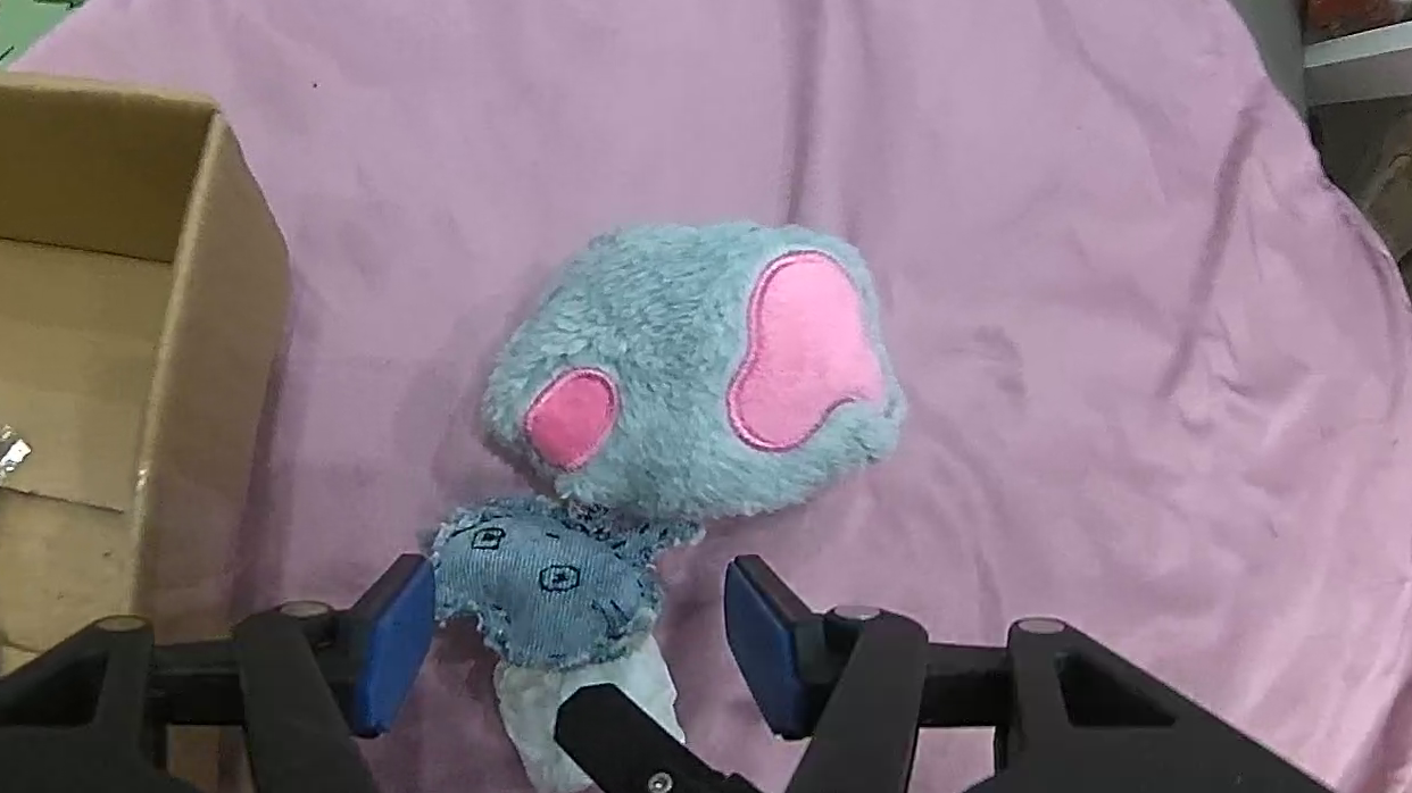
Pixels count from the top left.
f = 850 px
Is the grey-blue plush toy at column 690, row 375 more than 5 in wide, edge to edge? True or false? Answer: false
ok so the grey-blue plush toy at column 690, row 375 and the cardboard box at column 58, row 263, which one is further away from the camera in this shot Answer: the cardboard box
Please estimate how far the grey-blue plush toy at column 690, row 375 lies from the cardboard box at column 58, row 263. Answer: approx. 17.4 cm
